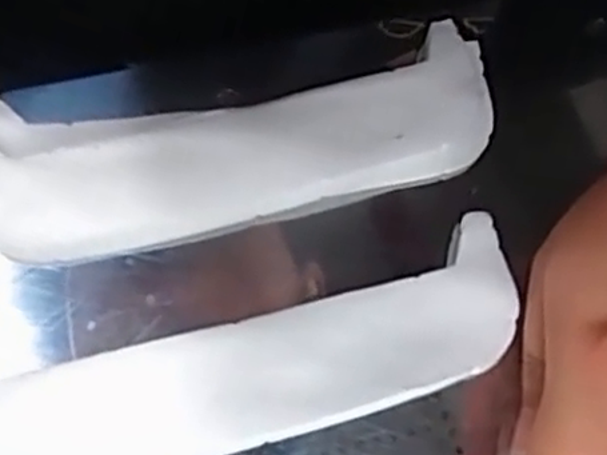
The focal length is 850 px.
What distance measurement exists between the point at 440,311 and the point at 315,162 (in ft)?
0.222

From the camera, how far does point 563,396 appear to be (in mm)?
262

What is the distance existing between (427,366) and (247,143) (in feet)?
0.324

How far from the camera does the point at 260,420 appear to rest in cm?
28.7

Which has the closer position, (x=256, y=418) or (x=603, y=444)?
(x=603, y=444)

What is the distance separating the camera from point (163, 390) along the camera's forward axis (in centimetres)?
28.4

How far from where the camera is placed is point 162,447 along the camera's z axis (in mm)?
280

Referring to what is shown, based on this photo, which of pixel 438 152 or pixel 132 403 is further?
pixel 438 152

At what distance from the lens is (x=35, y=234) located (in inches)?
11.39

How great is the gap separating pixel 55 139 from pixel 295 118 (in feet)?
0.291

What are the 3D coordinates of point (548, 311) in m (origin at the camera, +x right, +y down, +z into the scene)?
(0.075, 0.026, 0.277)

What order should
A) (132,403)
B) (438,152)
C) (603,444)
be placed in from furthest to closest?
(438,152)
(132,403)
(603,444)

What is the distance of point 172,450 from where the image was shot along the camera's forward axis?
281mm

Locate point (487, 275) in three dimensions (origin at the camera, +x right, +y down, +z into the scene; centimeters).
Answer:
(6.4, 1.6, 30.8)

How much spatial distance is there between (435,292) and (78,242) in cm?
12.5

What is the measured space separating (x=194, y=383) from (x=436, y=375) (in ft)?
0.264

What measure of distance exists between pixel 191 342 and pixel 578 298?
0.123 meters

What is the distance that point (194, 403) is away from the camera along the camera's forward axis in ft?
0.934

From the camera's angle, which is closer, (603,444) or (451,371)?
(603,444)

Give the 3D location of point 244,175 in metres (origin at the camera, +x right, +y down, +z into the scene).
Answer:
(-0.021, -0.019, 0.305)

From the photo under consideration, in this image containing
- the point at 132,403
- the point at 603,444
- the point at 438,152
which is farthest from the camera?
the point at 438,152

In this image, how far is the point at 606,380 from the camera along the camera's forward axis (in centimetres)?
25.6

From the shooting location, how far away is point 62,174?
295 mm
